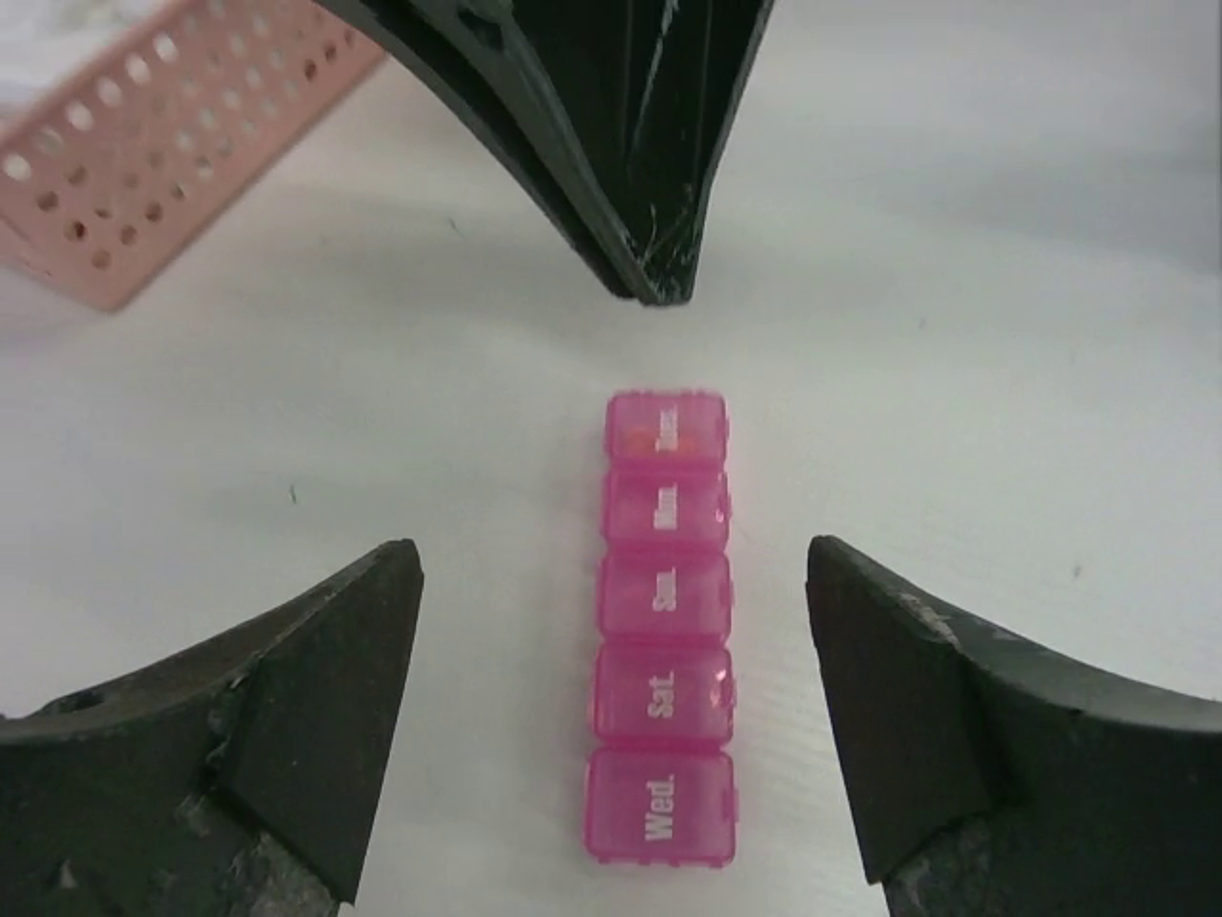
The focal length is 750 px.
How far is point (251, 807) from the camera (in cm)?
8.0
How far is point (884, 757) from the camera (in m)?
0.10
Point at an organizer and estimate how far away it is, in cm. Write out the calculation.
Pixel: (128, 157)
Edges: (97, 57), (232, 200)
Span in pixels = sqrt((232 - 97)^2 + (200 - 57)^2) = 197 px
Physical span ≈ 7.8 cm
Distance from the camera = focal length * physical span / span in pixels = 750 * 7.8 / 197 = 29.7 cm
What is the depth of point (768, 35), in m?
0.38
